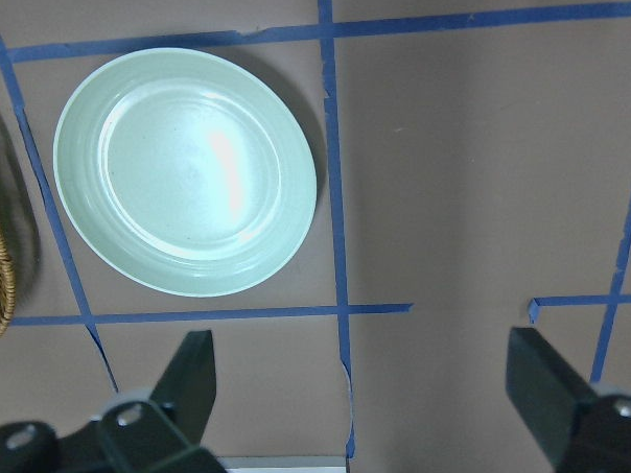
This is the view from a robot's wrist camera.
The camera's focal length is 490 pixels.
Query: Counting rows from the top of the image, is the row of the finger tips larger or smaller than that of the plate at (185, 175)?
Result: larger
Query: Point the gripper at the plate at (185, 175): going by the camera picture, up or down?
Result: up
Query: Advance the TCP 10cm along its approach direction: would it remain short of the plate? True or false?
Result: true
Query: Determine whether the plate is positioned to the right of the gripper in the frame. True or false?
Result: false
